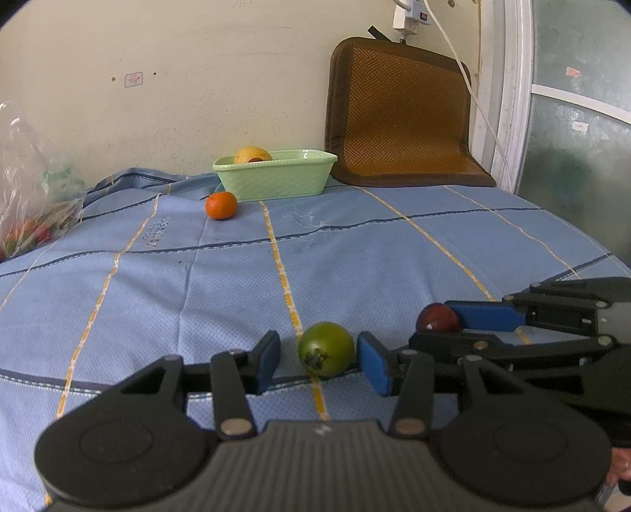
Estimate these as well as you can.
If you guide a person sharing the camera's view toward the blue cloth at [148, 279] by clock directions, with 12 straight ahead, is it closer to 9 o'clock or 3 o'clock?
A: 3 o'clock
B: 9 o'clock
B

Assuming identical actual sizes, which would cover fewer pixels: the yellow fruit at [251, 153] or the green fruit at [325, 347]?
A: the yellow fruit
B: the green fruit
A

If paint floods the photo upward from the bottom, does the orange at [222, 203] stay clear of it longer than the green fruit at [325, 347]?
A: no
B: yes
B

Someone sees this photo reflected in a mirror. Which half, right or left, should they look at to find the part of the blue cloth at [148, 279]?
A: left
B: right
B

